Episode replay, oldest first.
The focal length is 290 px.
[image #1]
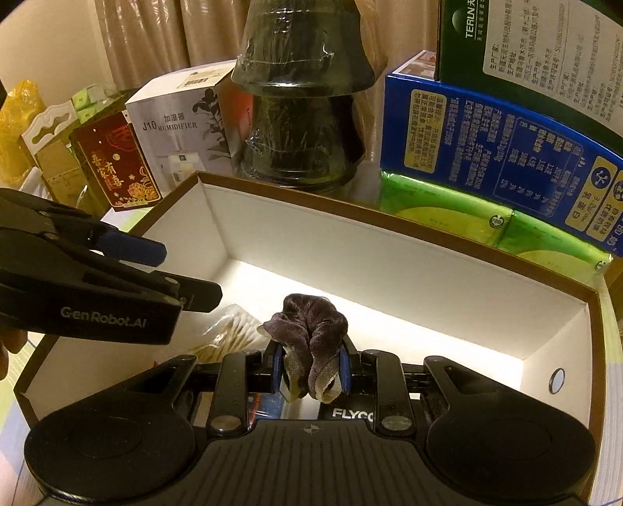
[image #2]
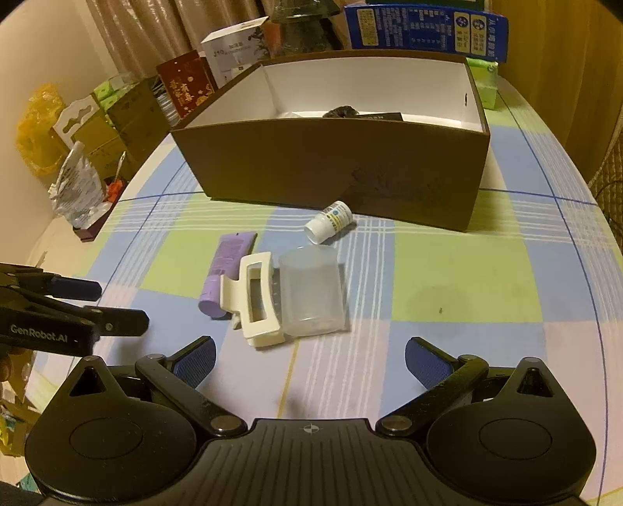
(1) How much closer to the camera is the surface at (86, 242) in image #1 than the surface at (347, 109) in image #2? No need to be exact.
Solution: 24 centimeters
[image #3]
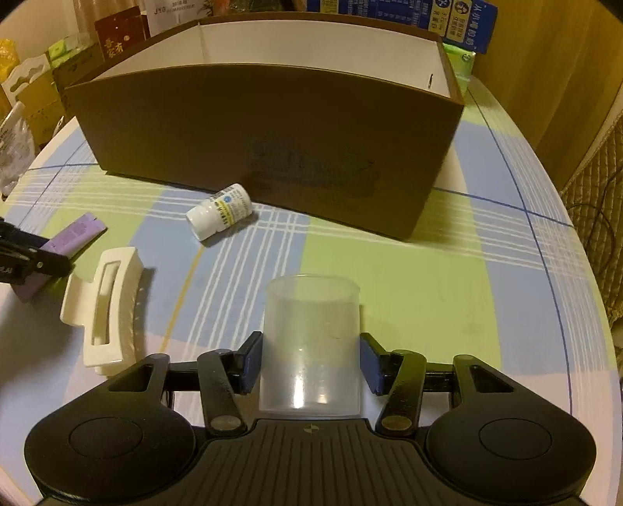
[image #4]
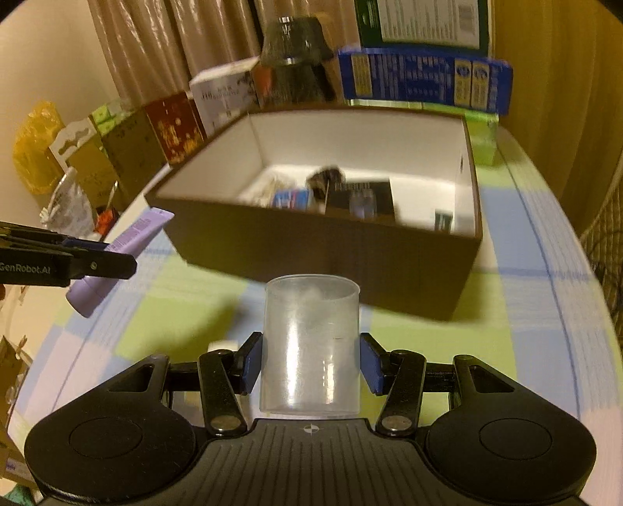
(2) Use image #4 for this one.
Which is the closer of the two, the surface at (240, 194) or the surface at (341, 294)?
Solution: the surface at (341, 294)
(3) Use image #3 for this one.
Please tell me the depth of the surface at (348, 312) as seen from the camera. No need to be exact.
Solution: ~13 centimeters
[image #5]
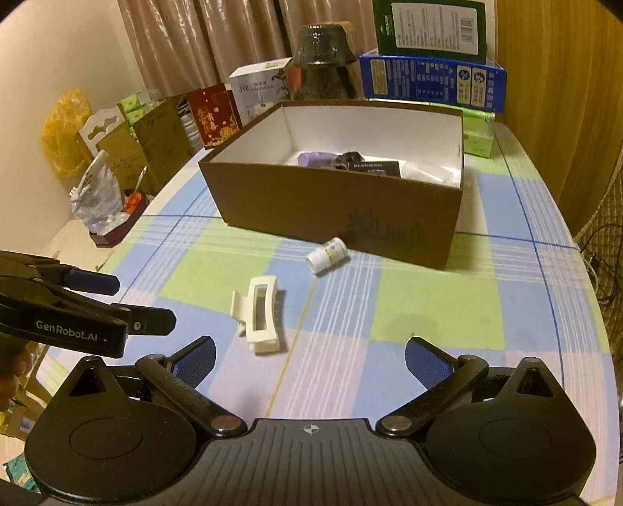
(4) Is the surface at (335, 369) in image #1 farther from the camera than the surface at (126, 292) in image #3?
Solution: no
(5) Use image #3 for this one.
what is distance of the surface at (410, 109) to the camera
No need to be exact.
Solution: ~13 centimeters
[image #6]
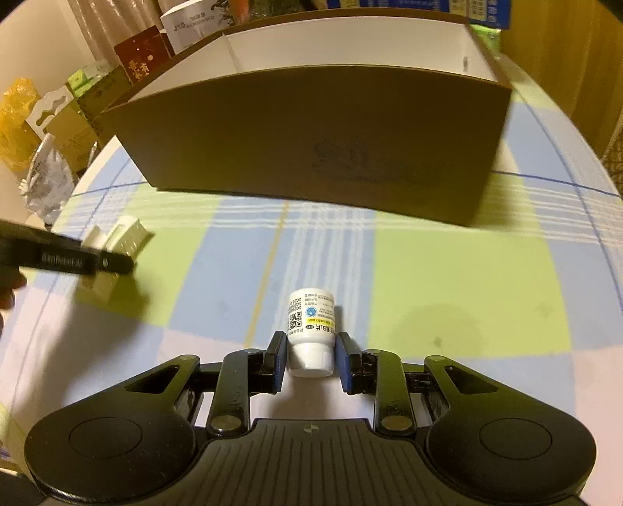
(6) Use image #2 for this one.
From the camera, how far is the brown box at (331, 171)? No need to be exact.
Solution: ~27 centimeters
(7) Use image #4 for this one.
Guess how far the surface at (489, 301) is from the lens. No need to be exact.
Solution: ~26 centimeters
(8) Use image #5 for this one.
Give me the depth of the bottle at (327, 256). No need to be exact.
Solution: ~34 centimeters
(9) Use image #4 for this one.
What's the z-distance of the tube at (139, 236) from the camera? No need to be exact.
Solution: ~19 centimeters
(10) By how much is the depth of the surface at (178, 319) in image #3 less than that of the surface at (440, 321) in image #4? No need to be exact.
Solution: 8 centimeters
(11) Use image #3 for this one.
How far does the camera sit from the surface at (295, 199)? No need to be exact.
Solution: ~21 centimeters
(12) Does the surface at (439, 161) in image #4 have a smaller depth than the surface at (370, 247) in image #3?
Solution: no
